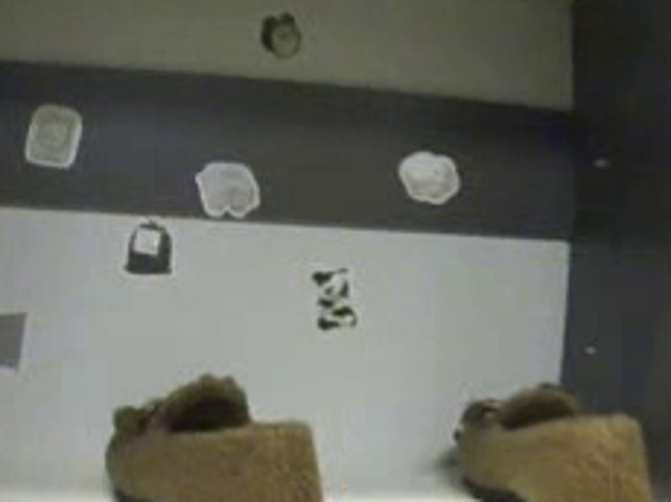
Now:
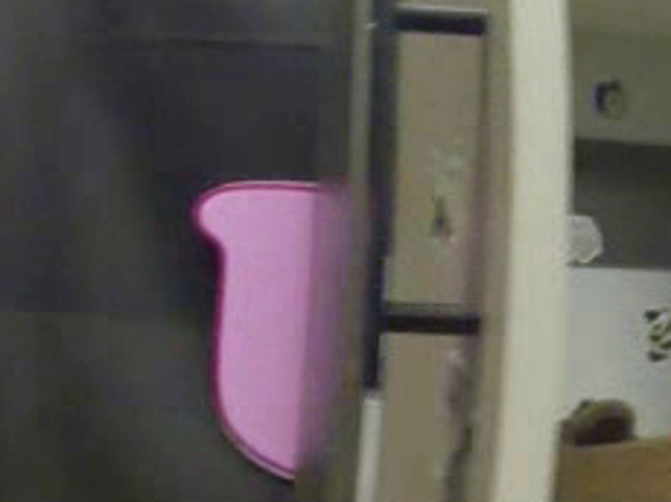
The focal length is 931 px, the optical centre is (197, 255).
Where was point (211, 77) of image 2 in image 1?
out of view
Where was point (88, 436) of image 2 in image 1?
out of view
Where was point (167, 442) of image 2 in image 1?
out of view
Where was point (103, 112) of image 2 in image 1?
out of view
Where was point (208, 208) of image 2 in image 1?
out of view
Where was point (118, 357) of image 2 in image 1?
out of view
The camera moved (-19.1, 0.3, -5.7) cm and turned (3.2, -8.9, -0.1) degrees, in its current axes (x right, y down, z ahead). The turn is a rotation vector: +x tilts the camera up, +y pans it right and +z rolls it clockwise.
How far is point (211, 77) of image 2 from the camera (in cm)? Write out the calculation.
Same point in image 1: out of view, so can't triangulate
Depth by eye ≈ 80.7 cm
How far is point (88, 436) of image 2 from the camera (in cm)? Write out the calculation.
Same point in image 1: out of view, so can't triangulate
Depth by eye ≈ 81.6 cm
